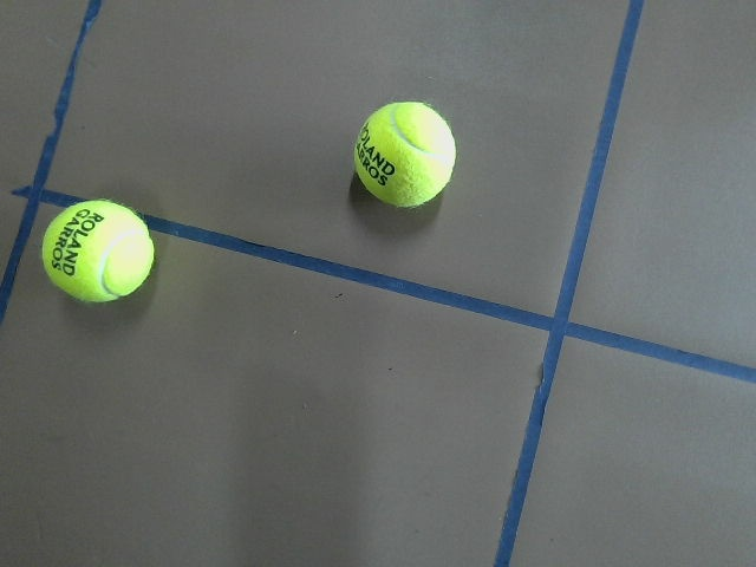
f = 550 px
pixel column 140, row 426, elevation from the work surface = 0.000 m
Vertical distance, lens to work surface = 0.397 m
